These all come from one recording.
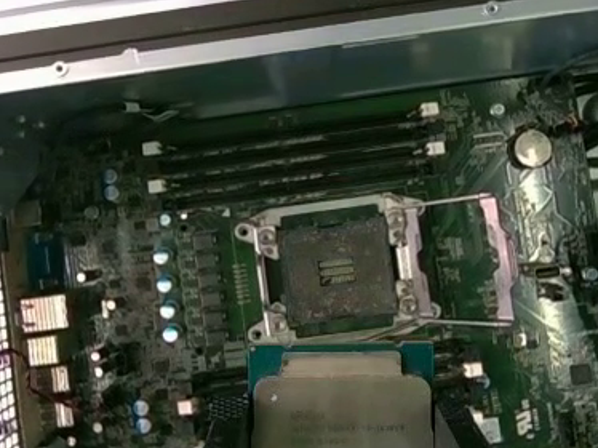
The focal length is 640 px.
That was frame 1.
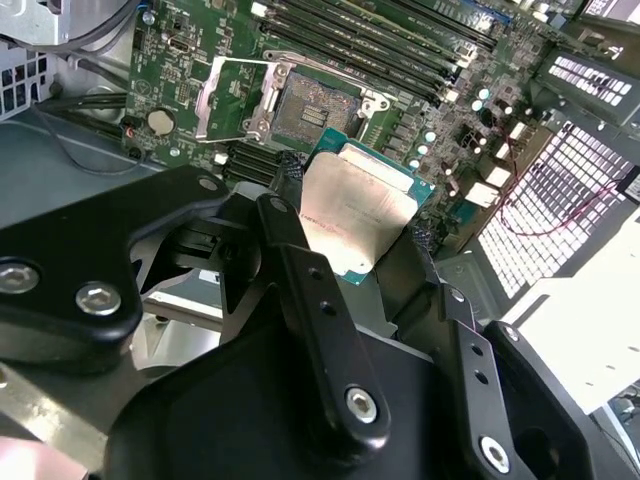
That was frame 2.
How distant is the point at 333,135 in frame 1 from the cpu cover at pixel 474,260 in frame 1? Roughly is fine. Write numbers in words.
Ten centimetres.

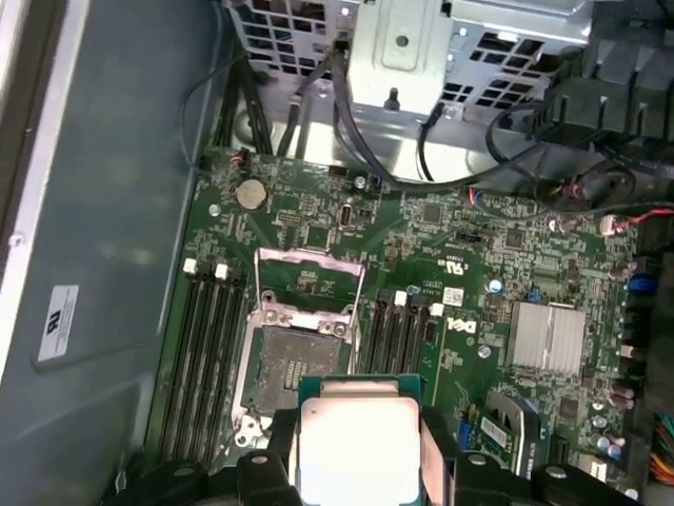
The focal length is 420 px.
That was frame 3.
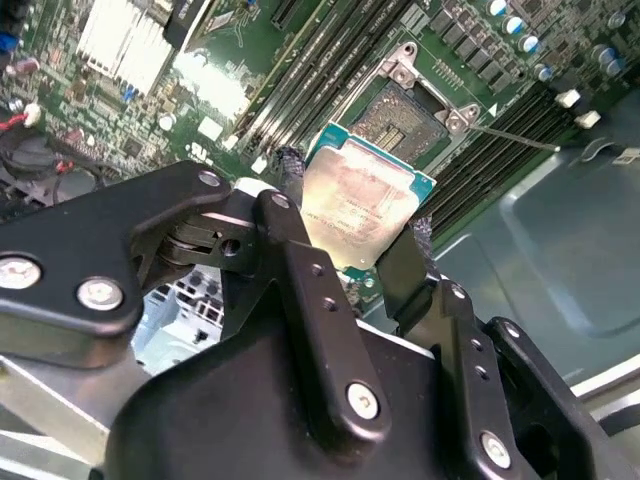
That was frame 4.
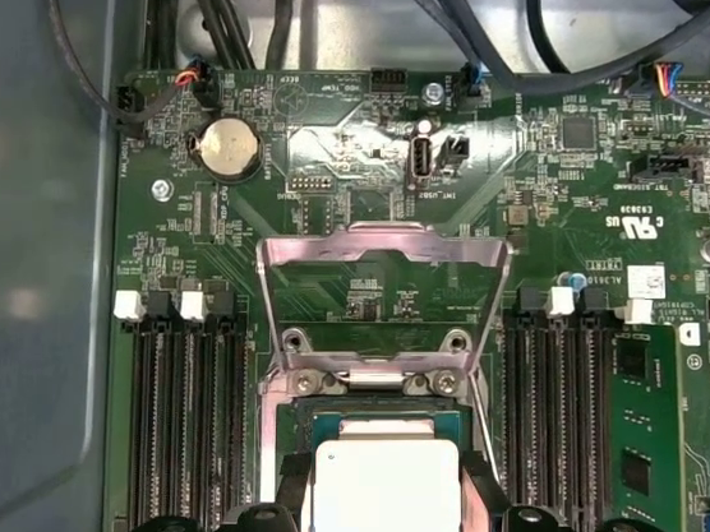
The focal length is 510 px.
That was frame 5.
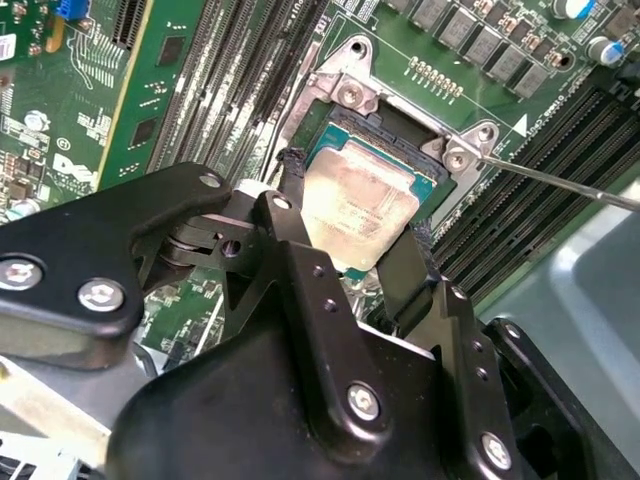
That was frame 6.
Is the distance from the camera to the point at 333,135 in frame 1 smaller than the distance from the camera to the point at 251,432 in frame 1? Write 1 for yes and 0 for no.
0

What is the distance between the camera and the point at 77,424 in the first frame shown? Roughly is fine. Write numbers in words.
Thirty-four centimetres.

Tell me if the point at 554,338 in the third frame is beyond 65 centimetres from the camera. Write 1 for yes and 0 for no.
0

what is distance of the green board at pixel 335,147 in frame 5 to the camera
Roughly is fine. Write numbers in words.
Eighteen centimetres.

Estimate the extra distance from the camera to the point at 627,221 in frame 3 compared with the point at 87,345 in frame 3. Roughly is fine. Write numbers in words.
Nine centimetres.

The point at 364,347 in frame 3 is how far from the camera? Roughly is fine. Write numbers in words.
Twenty-eight centimetres.

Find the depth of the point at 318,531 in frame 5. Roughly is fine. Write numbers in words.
Fourteen centimetres.

